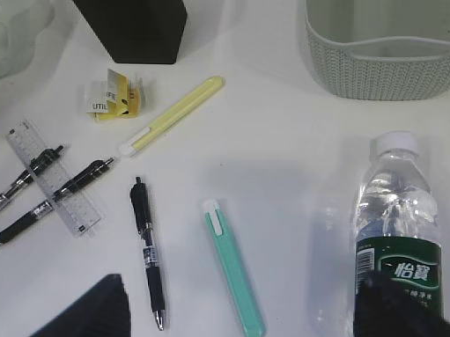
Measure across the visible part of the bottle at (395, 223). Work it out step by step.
Real size ≈ 6.7 cm
Endpoints: (353, 226), (437, 222)
Size in the image = √((437 − 353)² + (226 − 222)²) = 84 px
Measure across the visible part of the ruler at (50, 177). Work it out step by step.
Real size ≈ 3.0 cm
Endpoints: (39, 186), (64, 168)
Size in the image = √((64 − 39)² + (186 − 168)²) = 31 px
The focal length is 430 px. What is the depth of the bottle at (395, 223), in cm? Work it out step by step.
Distance = focal length × real size / size in the image = 430 × 6.7 / 84 = 34.3 cm
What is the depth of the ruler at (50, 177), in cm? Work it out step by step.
Distance = focal length × real size / size in the image = 430 × 3.0 / 31 = 41.6 cm
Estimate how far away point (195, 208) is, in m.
0.404
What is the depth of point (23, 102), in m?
0.493
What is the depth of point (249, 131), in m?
0.426
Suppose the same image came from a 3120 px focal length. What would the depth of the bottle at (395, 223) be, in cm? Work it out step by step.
Distance = focal length × real size / size in the image = 3120 × 6.7 / 84 = 248.9 cm
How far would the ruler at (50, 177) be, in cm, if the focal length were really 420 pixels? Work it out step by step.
Distance = focal length × real size / size in the image = 420 × 3.0 / 31 = 40.6 cm
